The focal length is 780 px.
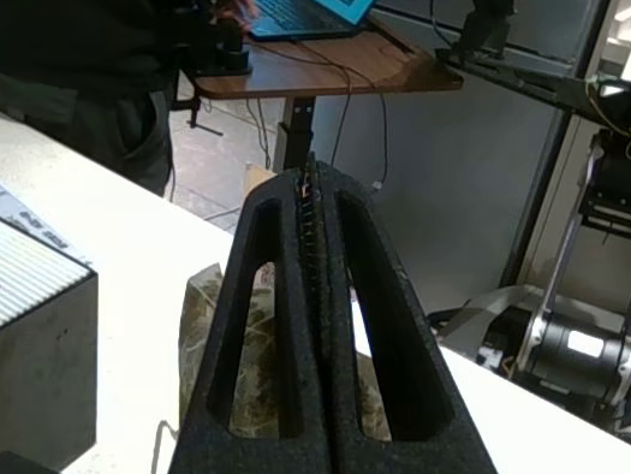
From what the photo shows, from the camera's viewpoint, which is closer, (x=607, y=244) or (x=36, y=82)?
(x=36, y=82)

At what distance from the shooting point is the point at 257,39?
150.8cm

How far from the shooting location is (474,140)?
5.676 ft

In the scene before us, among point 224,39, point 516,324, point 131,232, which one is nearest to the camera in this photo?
point 131,232

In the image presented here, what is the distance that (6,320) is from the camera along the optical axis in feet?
1.425

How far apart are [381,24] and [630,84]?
55.6cm

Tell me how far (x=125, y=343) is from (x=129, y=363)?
0.029m

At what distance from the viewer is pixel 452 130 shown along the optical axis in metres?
1.753

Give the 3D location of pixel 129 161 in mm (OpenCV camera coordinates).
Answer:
(-280, -112, 1127)

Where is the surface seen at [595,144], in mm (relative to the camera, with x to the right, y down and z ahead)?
(467, -156, 1347)

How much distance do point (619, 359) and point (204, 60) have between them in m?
0.860

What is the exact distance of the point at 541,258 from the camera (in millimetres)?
1750

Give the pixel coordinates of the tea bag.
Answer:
[209,342]

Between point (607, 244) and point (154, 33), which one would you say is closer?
point (154, 33)

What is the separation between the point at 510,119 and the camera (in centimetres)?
166.4

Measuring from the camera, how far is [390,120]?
6.018 feet

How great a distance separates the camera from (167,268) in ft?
2.523

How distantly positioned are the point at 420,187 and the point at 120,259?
3.891 ft
